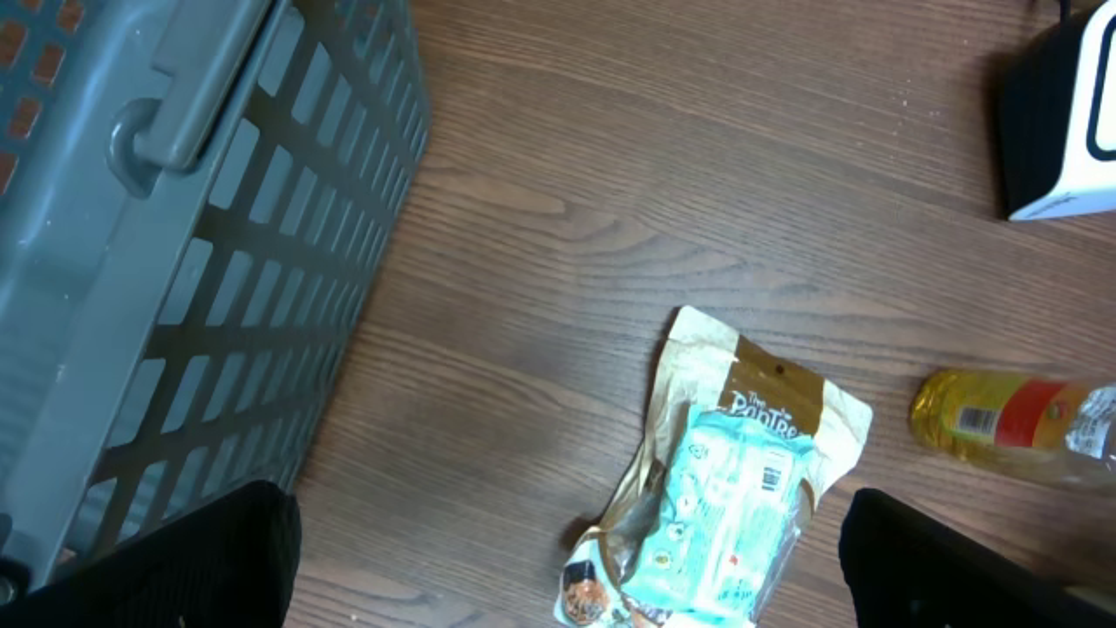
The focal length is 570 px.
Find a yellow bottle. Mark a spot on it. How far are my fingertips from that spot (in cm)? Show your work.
Where the fingertips would meet: at (554, 516), depth ≈ 9.5 cm
Yellow bottle: at (1020, 424), depth ≈ 31.1 cm
Ahead = object depth - fingertip depth = 31.1 - 9.5 = 21.6 cm
Right of the fingertips ≈ 25.7 cm
Down from the fingertips ≈ 2.7 cm
Total distance = sqrt(ahead^2 + right^2 + down^2) = sqrt(21.6^2 + 25.7^2 + 2.7^2) = 33.7 cm
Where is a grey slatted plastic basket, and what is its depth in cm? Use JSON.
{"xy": [215, 121], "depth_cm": 14.0}
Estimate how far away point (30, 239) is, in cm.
38.1
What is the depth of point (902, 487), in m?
0.391
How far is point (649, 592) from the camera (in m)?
0.343
